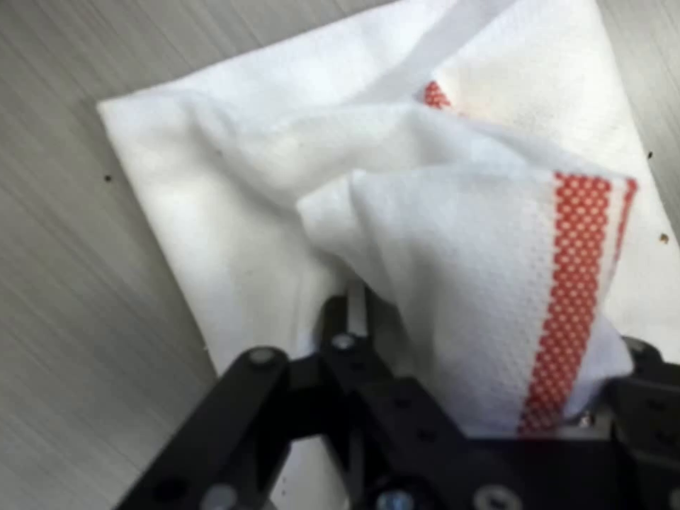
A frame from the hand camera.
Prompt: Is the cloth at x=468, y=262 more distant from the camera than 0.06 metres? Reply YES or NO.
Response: YES

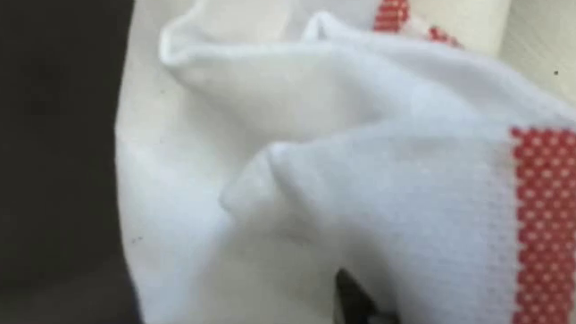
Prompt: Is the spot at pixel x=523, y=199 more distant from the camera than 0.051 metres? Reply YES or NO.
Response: YES

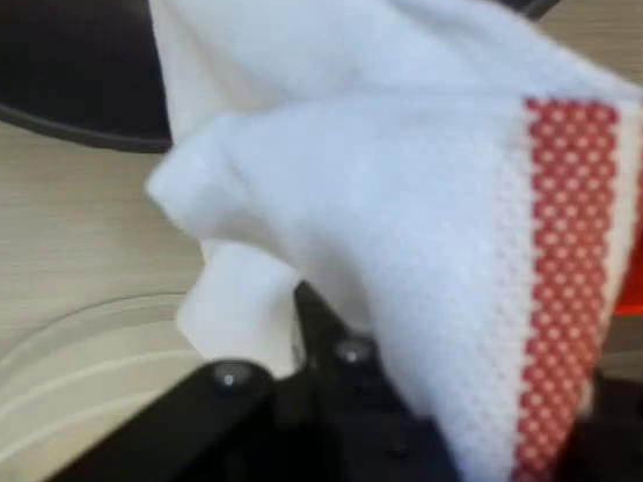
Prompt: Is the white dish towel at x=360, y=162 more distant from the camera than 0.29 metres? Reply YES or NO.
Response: NO

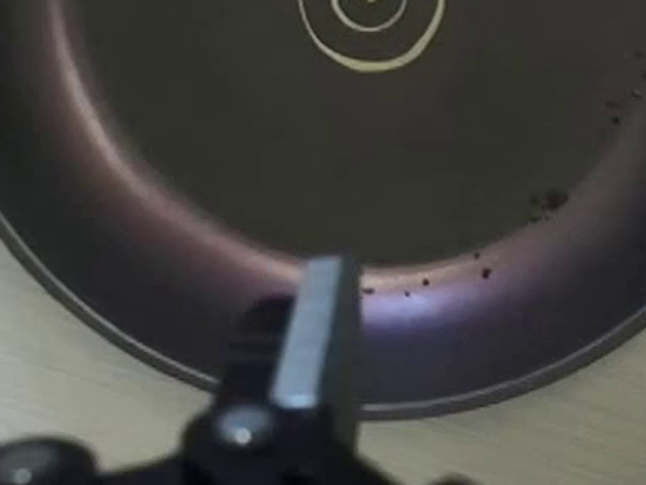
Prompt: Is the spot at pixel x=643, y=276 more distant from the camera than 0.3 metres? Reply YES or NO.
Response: YES

